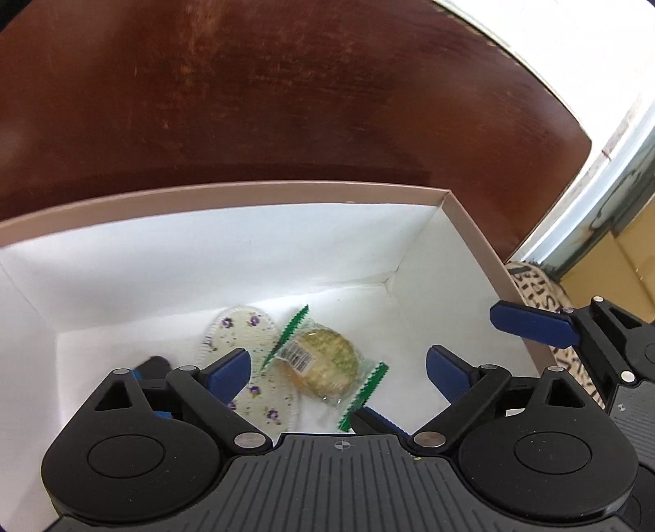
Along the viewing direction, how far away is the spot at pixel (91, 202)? Depth: 10.2 cm.
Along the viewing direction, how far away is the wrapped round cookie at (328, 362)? Depth: 20.4 cm.
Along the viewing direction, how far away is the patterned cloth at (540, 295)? Depth: 39.7 cm.
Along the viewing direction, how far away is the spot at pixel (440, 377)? Depth: 12.9 cm.
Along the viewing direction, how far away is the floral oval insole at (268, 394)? Depth: 19.2 cm.
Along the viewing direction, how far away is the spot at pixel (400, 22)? Depth: 10.2 cm.
